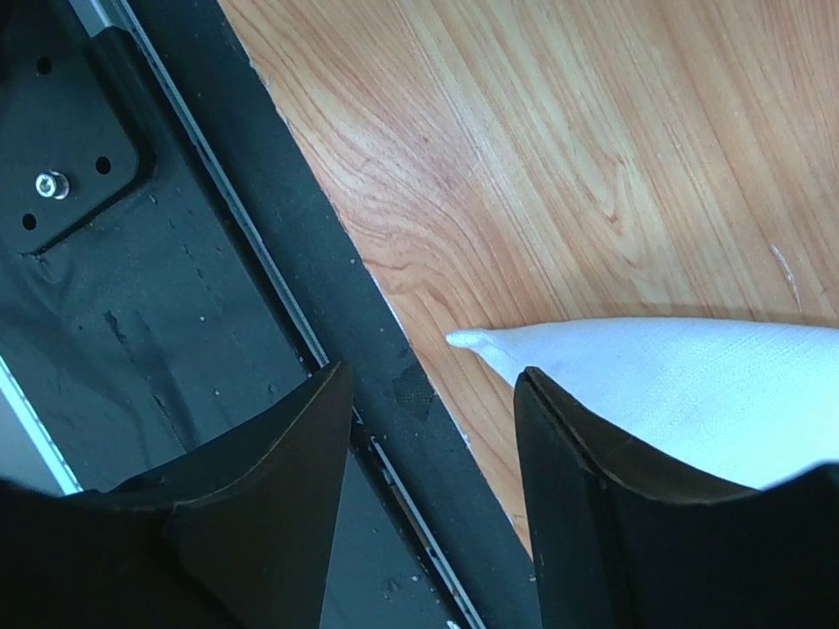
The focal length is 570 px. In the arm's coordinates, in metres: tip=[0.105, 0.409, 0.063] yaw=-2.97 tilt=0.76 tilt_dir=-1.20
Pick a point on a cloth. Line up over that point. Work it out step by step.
Cloth: at (760, 399)
Going straight down, the gripper lands at: (458, 342)
Error right in the image ≈ 0.099 m
Error up in the image ≈ -0.016 m
Image right, in the arm's axes = (cos(yaw), sin(yaw)) = (cos(-2.97), sin(-2.97)) = (-0.985, -0.171)
Image up, in the arm's axes = (-sin(yaw), cos(yaw)) = (0.171, -0.985)
Move = error right · image right + error up · image up = 0.099 · (-0.985, -0.171) + (-0.016) · (0.171, -0.985) = (-0.100, -0.001) m
New position = tip + move = (0.105, 0.409) + (-0.100, -0.001) = (0.005, 0.408) m
Distance to move = √((-0.100)² + (-0.001)²) = 0.100 m
Lined up to begin with (within 0.02 m)? 0.100 ≥ 0.02, so no
